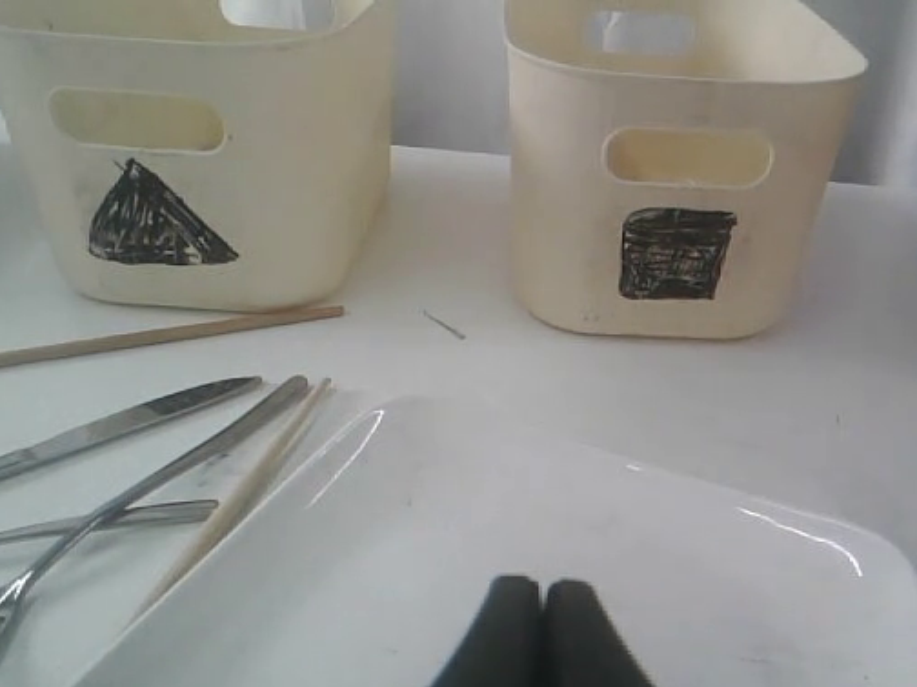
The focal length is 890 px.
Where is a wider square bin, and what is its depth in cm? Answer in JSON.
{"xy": [619, 168], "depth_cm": 48.6}
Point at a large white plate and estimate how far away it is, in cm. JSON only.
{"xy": [775, 622], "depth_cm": 33.4}
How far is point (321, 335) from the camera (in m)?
0.500
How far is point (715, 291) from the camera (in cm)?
48.8
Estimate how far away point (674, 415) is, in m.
0.454
